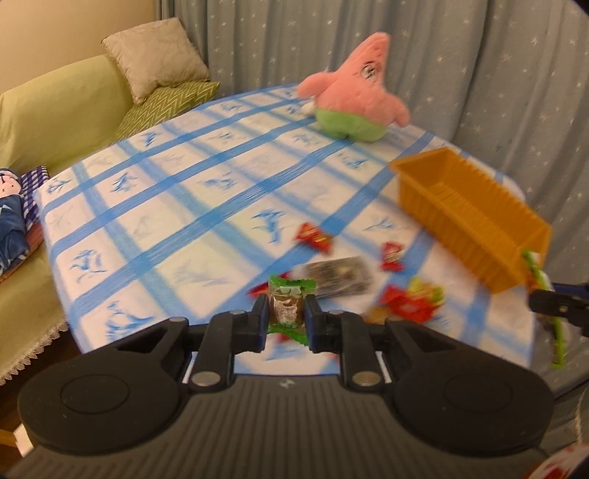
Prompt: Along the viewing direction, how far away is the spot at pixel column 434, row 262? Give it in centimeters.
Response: Approx. 34.1 cm

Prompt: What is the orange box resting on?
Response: The table with the blue and white cloth

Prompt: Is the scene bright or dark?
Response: Brightly lit

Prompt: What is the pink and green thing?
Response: It is a plush toy that looks like a starfish character.

